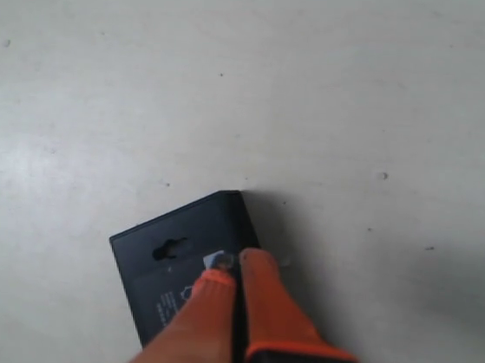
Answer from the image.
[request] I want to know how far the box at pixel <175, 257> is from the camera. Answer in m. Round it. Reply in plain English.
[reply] In camera coordinates, the box at pixel <175, 257> has a depth of 0.16 meters.
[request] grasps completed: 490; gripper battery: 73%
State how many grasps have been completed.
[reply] 490 grasps have been completed.
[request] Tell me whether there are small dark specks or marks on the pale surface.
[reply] Yes, several small dark marks are scattered across the pale surface.
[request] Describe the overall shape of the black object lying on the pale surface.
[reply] It is boxy, with straight edges and distinct corners.
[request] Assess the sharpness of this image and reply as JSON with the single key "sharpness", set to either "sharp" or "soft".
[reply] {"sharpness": "soft"}
